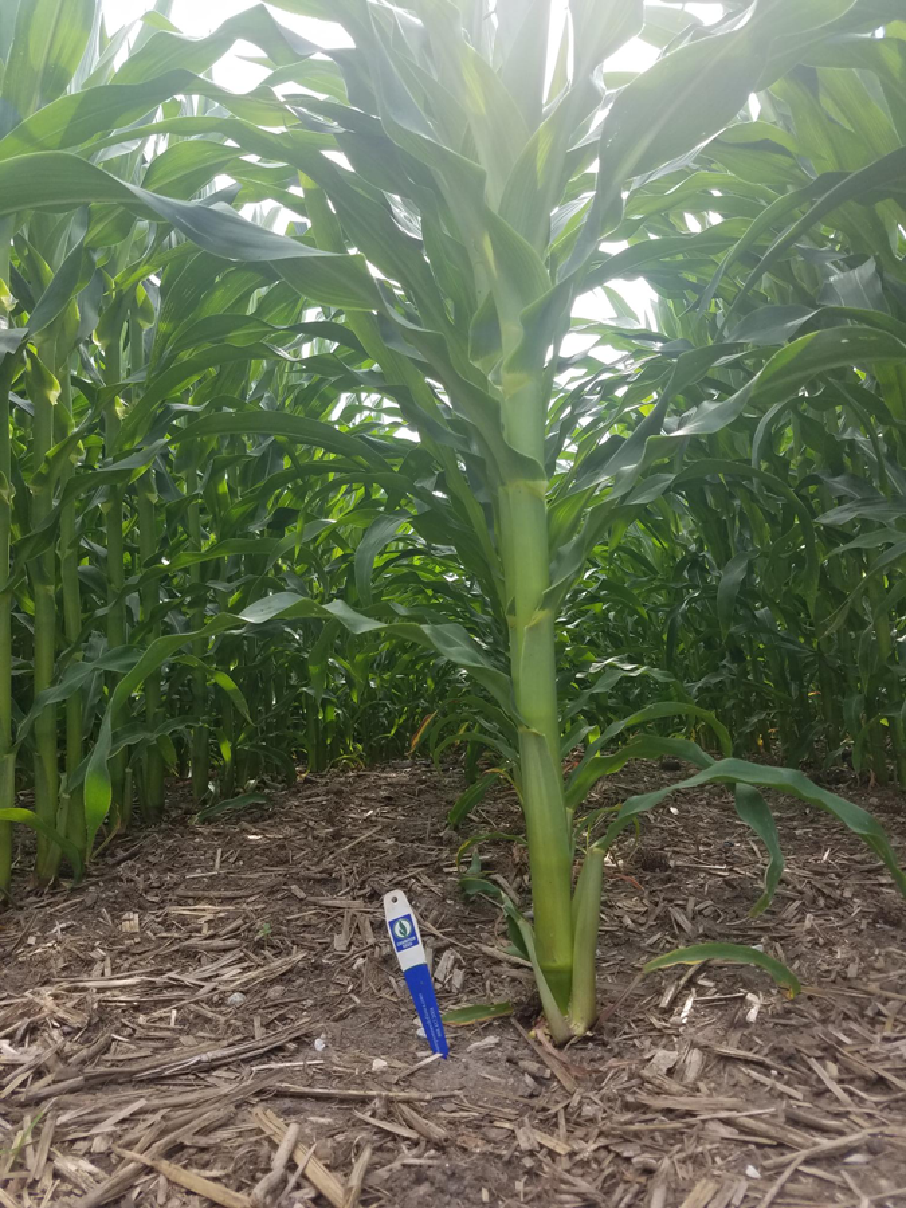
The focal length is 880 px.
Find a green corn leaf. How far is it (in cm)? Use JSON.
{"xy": [729, 959], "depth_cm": 70.5}
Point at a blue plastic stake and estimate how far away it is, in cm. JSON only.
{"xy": [415, 967], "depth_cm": 69.4}
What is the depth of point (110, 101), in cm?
73.7
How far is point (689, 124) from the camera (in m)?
0.68
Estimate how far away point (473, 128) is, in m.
0.74
